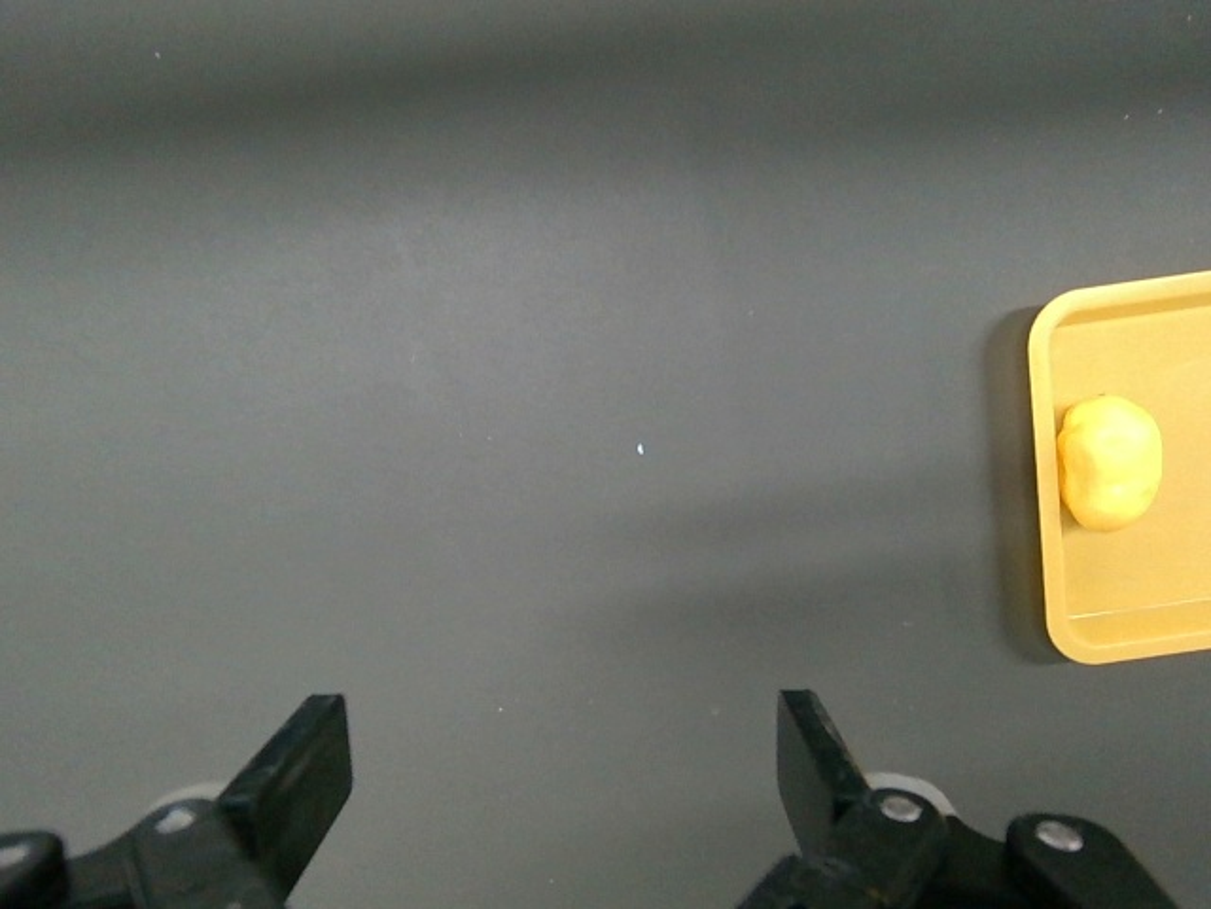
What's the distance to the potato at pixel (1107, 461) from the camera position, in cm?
Its depth is about 47.6 centimetres.
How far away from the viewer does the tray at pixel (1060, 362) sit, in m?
It's roughly 0.515 metres from the lens.
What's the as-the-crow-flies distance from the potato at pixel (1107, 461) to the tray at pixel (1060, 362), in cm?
8.0 centimetres
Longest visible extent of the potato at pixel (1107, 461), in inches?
About 3.6 inches, I think.
